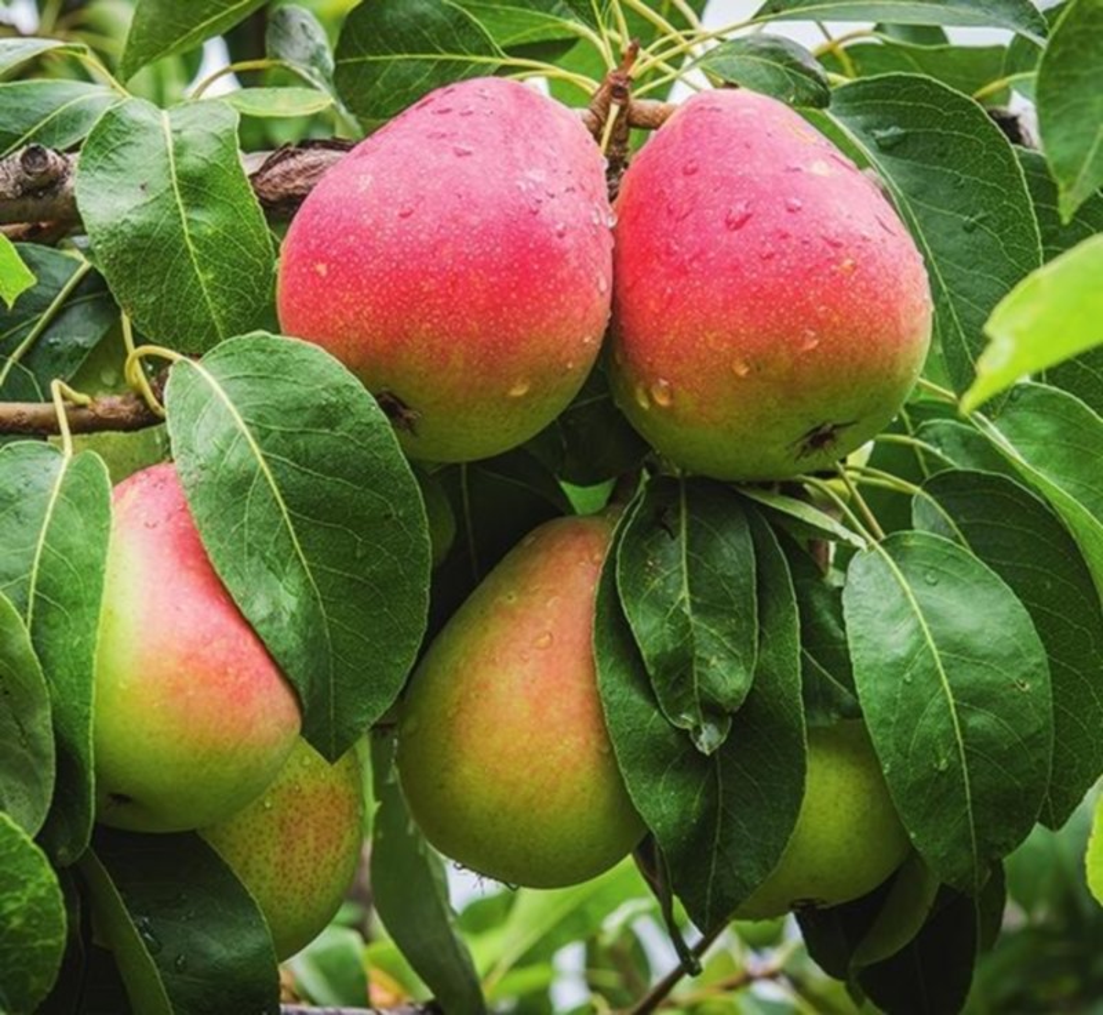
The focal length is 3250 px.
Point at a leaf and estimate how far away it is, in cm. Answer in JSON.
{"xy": [727, 784], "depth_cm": 74.2}
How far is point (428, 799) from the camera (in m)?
0.756
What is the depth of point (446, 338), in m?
0.709
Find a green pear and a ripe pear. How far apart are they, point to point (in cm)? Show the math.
Green pear: at (521, 723), depth ≈ 74.4 cm
Ripe pear: at (760, 293), depth ≈ 71.9 cm
Difference in the image plane ≈ 11.0 cm
Depth difference = 74.4 - 71.9 = 2.5 cm
Distance = √(difference in the image plane² + depth difference²) = √(11.0² + 2.5²) = 11.3 cm
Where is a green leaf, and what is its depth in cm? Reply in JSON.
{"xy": [306, 520], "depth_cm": 71.0}
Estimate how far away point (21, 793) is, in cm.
67.1
